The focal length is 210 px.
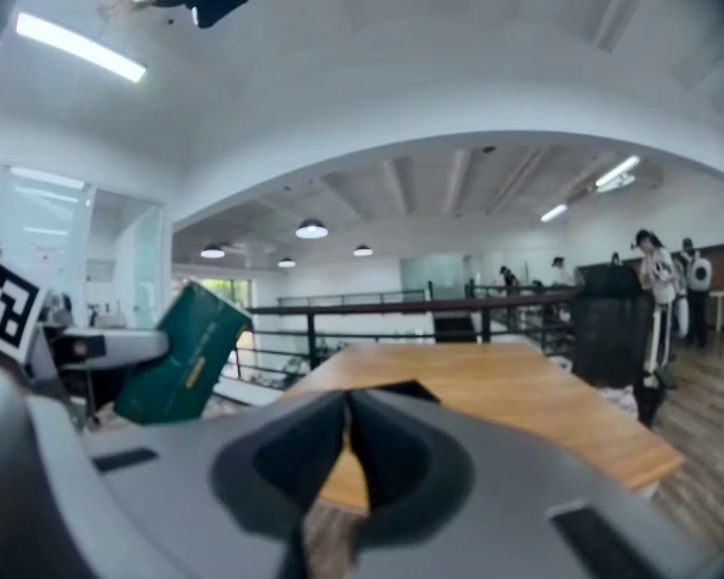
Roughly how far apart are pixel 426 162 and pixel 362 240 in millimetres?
3355

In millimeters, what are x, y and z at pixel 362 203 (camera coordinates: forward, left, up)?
(5739, -37, 2430)

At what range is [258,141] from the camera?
178.1 cm

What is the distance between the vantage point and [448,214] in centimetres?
623.5

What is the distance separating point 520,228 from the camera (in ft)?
18.38

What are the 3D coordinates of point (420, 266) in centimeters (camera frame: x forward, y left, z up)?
(683.3, -192.0, 73.5)

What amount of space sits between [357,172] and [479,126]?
3.46 meters

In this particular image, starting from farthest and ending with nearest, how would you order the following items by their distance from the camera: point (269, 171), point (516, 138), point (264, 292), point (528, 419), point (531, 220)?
point (264, 292) > point (531, 220) > point (269, 171) > point (516, 138) > point (528, 419)

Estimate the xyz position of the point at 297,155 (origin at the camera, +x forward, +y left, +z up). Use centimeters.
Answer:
(161.5, 54.8, 117.2)

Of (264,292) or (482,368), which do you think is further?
(264,292)

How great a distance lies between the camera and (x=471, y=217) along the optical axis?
6.05 m

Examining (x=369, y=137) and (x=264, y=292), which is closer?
(x=369, y=137)

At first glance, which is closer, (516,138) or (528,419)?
(528,419)

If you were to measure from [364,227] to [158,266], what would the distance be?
5.81 m

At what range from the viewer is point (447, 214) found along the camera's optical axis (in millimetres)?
6241

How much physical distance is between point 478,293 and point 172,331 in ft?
23.40

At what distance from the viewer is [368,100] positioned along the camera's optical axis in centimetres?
143.9

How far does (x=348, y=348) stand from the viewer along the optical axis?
1.17 metres

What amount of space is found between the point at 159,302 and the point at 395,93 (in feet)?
11.03

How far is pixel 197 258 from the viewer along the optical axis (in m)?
4.98

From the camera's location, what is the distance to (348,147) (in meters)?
1.47

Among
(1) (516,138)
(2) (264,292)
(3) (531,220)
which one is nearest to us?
(1) (516,138)

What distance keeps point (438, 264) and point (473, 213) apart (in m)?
1.95
